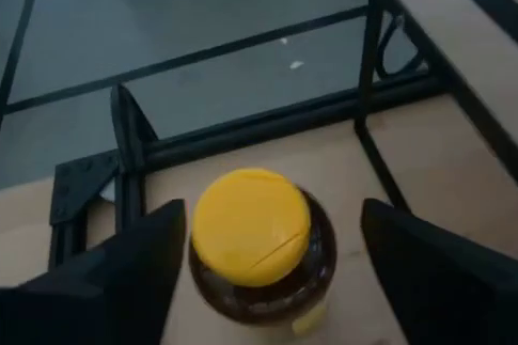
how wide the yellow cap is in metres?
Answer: 0.033
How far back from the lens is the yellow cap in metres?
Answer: 0.097
